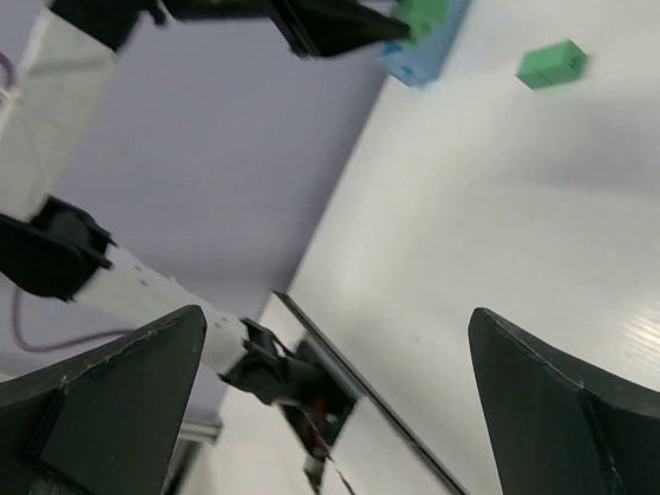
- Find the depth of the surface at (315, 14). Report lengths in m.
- About 0.358 meters
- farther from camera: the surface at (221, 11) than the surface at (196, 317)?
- Yes
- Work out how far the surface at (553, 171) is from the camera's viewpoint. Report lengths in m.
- About 0.449 meters
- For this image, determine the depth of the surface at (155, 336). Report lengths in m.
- About 0.117 meters
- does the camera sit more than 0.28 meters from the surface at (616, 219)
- Yes
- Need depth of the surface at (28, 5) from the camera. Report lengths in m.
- About 0.667 meters
